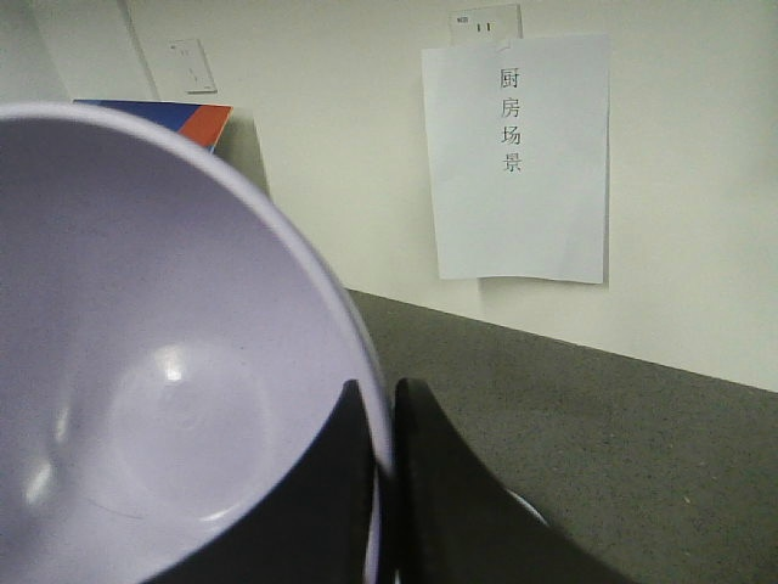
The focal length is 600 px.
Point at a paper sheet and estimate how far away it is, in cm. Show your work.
Pixel: (517, 108)
Edges: (516, 39), (516, 275)
Size in pixels = 275 − 39 = 236 px
Real size ≈ 29.9 cm
Distance = focal length × real size / size in pixels = 600 × 29.9 / 236 = 76.0 cm
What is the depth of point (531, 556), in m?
0.062
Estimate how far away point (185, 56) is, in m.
1.043
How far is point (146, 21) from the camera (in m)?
1.058
